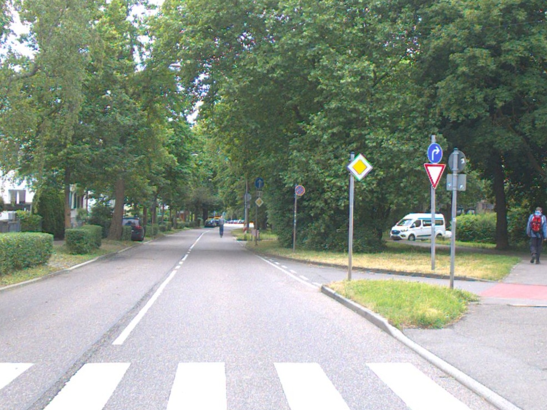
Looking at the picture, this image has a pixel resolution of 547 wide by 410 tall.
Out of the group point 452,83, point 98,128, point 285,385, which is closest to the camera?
point 285,385

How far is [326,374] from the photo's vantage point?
9.09m

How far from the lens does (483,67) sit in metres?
35.3

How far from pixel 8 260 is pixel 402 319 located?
13262mm

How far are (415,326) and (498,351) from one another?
2182mm

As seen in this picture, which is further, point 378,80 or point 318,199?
point 378,80

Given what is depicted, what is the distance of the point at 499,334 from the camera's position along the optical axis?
470 inches

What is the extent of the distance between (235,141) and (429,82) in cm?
1717

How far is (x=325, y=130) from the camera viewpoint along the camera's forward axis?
38.4 metres

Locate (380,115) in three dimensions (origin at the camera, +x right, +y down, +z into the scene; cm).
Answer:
(501, -398, 4205)

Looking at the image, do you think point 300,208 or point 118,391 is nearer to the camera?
point 118,391

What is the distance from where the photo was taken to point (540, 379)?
28.1ft

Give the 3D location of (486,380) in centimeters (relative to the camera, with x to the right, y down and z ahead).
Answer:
(204, 161, 861)

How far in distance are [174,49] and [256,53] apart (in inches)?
194

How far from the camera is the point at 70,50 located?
2674cm

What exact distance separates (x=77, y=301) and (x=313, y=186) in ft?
83.1

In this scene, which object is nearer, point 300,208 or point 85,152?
point 85,152

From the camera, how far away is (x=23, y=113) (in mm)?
29241

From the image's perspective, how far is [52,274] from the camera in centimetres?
2453

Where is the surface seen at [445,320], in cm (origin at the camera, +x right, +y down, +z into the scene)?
(243, 156, 1267)

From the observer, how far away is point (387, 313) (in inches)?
528

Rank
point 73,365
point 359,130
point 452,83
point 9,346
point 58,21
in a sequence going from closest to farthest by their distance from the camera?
point 73,365
point 9,346
point 58,21
point 452,83
point 359,130

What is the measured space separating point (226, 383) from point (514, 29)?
29712mm
